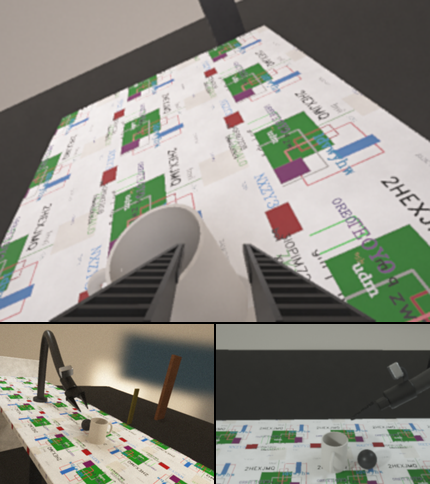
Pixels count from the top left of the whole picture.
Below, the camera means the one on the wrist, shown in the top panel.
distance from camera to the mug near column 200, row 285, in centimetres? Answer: 21.3 cm
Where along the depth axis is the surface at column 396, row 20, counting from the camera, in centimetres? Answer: 221.8 cm
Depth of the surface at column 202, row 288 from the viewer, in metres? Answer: 0.216 m
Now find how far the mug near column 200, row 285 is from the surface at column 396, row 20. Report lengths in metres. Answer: 2.638 m
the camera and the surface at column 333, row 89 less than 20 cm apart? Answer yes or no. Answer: No
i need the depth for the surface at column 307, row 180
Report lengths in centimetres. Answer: 34.0 cm
